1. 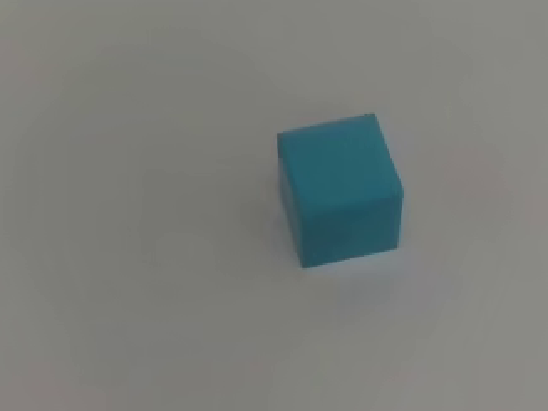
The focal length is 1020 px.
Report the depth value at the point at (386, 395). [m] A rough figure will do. 0.38 m
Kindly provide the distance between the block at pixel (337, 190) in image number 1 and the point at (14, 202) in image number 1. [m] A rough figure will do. 0.15 m
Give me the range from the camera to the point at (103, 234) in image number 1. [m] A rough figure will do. 0.43 m
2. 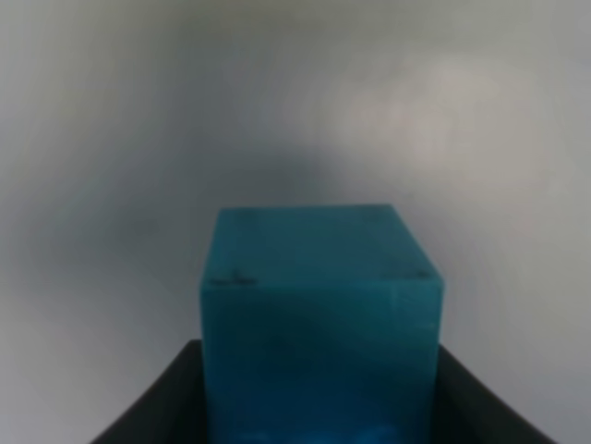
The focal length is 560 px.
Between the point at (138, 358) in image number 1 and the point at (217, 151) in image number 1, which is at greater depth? the point at (217, 151) in image number 1
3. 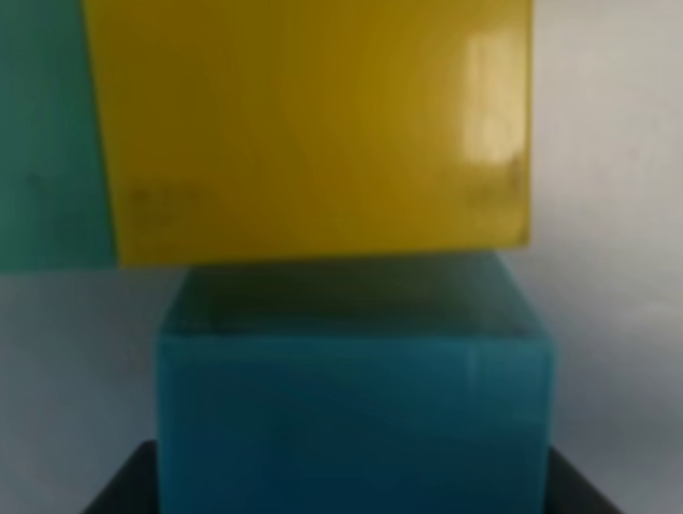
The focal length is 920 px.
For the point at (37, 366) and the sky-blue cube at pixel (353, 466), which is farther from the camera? the point at (37, 366)
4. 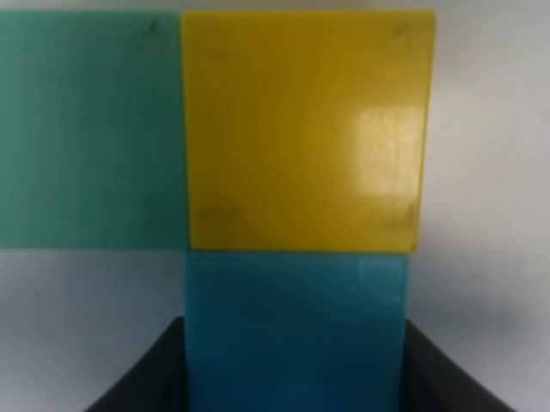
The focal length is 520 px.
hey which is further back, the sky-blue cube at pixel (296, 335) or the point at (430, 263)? the point at (430, 263)
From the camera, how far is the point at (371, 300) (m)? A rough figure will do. 0.09 m
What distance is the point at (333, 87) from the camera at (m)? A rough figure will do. 0.08 m
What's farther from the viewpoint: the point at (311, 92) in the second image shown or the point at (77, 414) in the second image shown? the point at (77, 414) in the second image shown
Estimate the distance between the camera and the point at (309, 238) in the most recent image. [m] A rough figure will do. 0.09 m
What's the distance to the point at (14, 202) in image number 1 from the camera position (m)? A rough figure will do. 0.44 m
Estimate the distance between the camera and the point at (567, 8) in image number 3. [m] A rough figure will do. 0.12 m
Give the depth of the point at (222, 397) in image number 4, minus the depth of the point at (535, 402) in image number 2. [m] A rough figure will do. -0.14 m
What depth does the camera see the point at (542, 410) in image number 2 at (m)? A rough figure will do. 0.23 m
